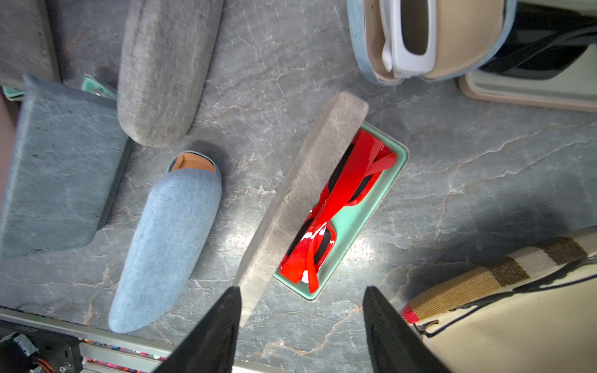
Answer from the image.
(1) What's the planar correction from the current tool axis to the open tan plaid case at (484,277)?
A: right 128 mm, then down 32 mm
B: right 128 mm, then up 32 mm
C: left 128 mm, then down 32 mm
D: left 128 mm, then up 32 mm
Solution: A: right 128 mm, then down 32 mm
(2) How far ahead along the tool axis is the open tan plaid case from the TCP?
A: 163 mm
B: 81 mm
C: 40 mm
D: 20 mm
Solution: C: 40 mm
